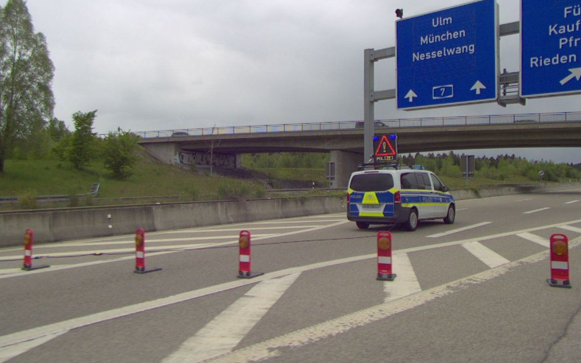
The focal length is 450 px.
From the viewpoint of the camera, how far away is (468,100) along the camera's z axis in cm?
2422

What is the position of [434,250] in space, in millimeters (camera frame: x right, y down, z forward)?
(3130, 1450, 10270)

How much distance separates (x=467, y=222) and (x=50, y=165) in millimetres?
41280

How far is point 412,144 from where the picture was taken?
59.8 m

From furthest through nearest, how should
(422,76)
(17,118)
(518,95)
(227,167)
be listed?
(227,167) → (17,118) → (422,76) → (518,95)

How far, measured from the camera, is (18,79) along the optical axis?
33697 millimetres

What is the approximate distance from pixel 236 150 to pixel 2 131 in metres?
39.0

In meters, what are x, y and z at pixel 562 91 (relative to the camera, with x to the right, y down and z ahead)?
(12.38, -3.99, 21.78)

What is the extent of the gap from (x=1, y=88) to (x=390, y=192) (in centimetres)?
3489

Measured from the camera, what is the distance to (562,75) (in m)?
21.8

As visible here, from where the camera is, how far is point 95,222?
1325 cm

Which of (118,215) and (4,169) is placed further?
(4,169)

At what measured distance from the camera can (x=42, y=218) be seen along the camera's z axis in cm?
1203

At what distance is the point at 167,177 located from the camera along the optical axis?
162 ft

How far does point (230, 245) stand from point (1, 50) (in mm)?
33547

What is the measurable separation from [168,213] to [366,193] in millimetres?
6726

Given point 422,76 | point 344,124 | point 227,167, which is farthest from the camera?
point 227,167

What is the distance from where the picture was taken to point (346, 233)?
13693 mm

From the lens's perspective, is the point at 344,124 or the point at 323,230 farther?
the point at 344,124

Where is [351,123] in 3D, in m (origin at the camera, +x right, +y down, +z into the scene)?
(7.70, -7.27, 59.33)

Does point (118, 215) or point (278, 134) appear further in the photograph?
point (278, 134)

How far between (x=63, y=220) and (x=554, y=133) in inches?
2230

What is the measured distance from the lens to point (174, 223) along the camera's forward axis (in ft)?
50.8
